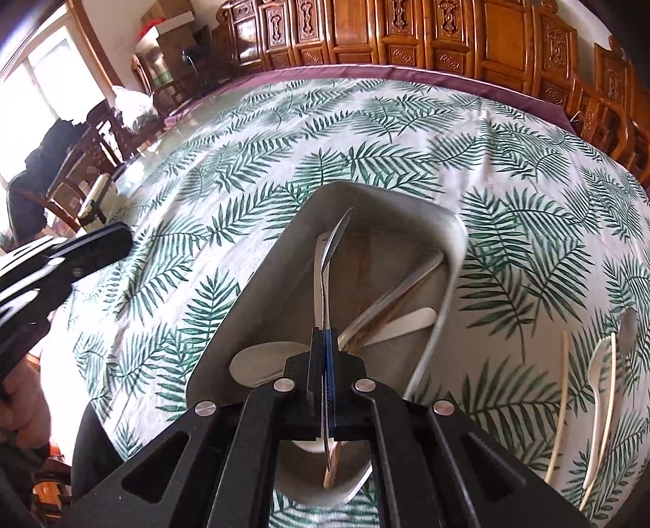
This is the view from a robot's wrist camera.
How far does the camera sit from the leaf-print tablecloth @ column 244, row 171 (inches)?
12.9 inches

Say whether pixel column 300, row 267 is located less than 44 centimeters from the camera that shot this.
yes

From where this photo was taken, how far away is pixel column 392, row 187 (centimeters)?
25.1 centimeters

